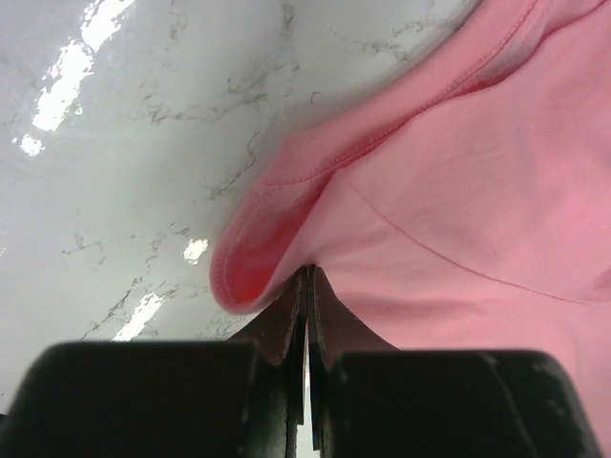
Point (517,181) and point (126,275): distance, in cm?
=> I'd say 16.2 centimetres.
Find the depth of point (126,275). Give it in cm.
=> Maybe 13.9 centimetres.
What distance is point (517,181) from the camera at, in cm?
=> The depth is 15.8 centimetres.
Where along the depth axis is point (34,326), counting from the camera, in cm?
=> Around 14.1 centimetres.
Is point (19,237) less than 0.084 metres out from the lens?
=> Nope
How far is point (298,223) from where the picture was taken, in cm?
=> Estimated at 14.3 centimetres.
